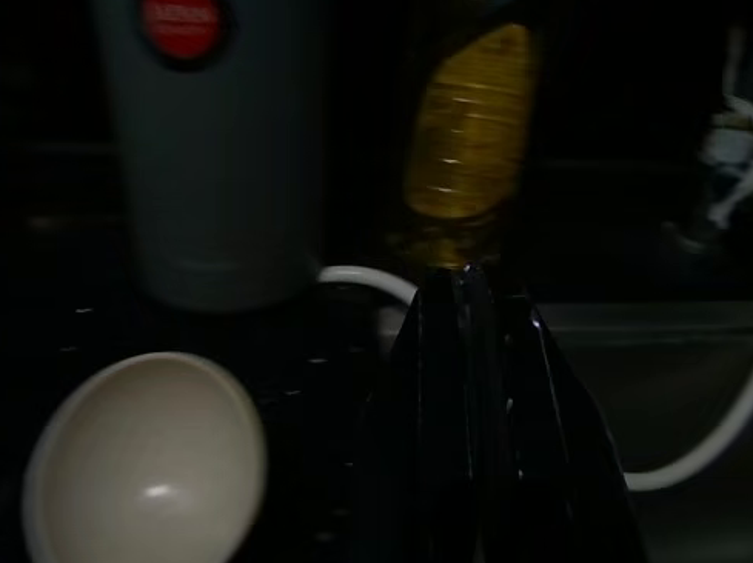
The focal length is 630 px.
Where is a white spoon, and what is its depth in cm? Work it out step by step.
Pixel: (143, 460)
Opposite edges: (30, 463), (267, 463)
Size in pixels = 267 - 30 = 237 px
Real size ≈ 7.2 cm
Distance = focal length · real size / size in pixels = 630 · 7.2 / 237 = 19.1 cm
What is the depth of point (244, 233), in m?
0.318
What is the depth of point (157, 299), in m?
0.338
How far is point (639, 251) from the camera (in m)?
0.464
